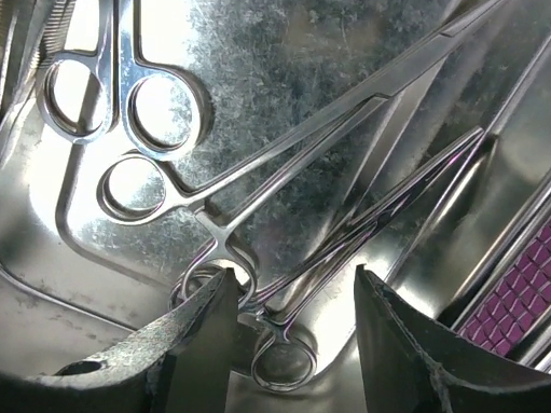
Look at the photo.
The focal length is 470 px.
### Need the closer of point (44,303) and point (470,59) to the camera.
point (470,59)

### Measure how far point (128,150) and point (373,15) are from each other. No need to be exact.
0.09 m

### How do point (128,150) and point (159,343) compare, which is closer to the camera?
point (159,343)

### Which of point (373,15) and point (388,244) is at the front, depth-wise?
point (373,15)

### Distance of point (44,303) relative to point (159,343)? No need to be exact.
0.12 m

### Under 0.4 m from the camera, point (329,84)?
yes

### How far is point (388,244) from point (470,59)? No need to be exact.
0.06 m

